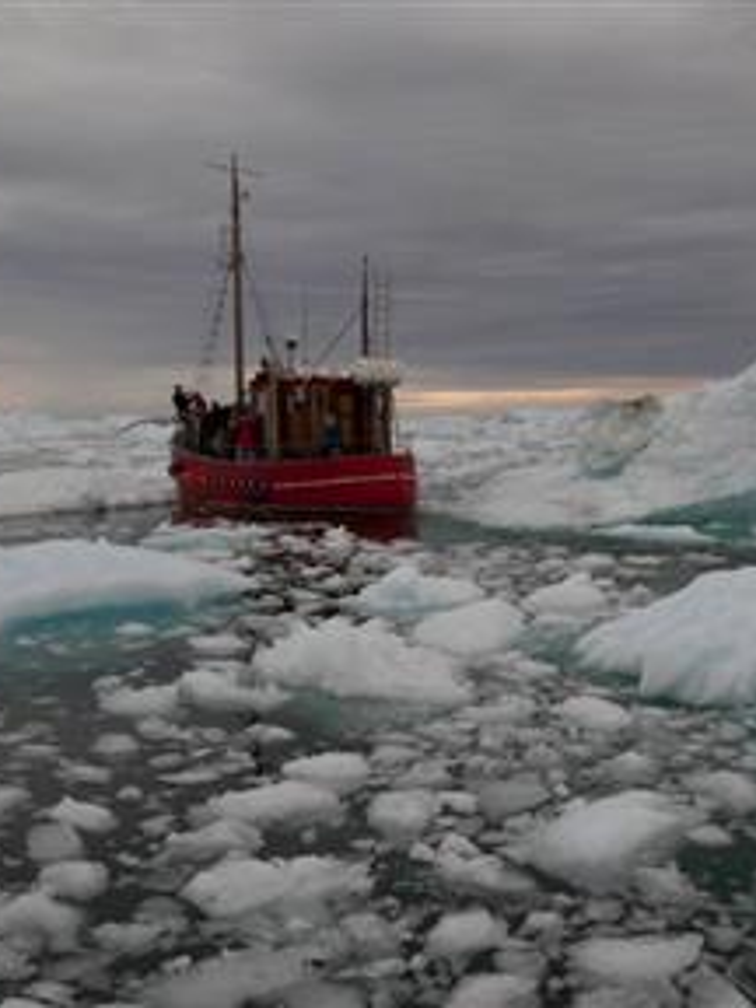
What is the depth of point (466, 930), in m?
3.32
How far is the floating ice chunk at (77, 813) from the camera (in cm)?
428.7
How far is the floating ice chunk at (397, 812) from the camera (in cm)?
436.3
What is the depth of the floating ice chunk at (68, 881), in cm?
366.2
